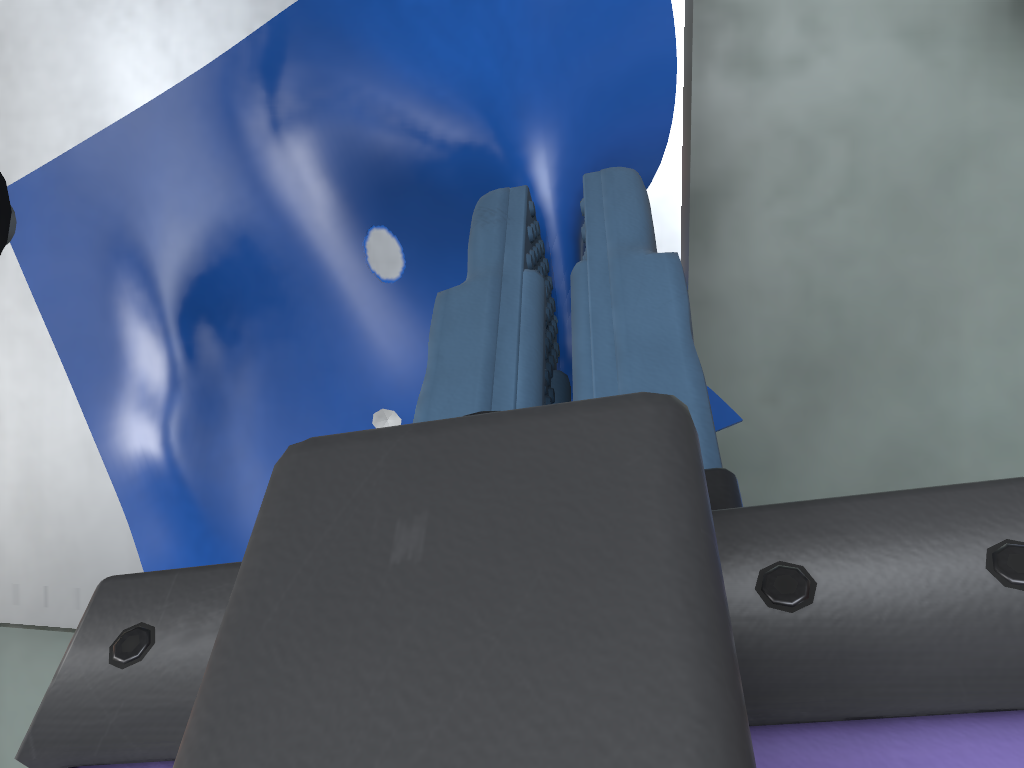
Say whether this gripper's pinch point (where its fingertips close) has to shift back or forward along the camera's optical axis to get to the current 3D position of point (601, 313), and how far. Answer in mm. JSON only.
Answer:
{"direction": "back", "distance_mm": 41}

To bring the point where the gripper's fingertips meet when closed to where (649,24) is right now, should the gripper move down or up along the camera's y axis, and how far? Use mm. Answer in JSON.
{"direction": "up", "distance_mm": 50}

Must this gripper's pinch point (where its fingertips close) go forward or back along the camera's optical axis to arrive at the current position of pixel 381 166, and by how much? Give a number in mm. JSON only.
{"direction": "forward", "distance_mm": 30}

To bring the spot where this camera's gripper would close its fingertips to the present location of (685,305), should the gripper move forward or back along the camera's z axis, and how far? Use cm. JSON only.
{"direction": "back", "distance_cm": 4.4}

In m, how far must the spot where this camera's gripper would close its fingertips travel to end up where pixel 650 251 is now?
0.035

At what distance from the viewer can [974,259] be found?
0.784 feet

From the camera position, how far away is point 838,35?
0.798 feet

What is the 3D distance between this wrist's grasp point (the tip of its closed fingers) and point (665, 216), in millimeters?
51

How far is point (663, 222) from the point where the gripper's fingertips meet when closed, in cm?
5.0

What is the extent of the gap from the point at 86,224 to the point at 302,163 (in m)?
0.069

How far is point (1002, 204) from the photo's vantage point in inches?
9.33

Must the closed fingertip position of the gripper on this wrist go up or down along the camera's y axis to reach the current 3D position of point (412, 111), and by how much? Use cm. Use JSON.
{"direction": "up", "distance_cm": 3.2}

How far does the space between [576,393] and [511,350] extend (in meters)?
0.013

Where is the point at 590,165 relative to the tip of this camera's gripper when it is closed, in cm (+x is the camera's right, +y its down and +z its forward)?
(0.5, -1.6, 0.3)

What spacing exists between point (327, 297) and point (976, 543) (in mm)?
173

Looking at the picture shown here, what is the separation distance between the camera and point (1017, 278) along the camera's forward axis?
237mm

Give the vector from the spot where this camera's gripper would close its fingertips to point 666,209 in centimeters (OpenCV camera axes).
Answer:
(2.7, -1.5, 4.1)

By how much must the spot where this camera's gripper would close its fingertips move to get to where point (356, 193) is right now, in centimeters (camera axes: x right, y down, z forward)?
(-4.9, -1.9, 4.1)

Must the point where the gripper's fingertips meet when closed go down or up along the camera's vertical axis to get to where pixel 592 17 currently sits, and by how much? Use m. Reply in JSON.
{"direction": "up", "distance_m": 0.050}

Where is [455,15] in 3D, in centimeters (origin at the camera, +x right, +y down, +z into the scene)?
(-1.2, -8.0, 17.4)
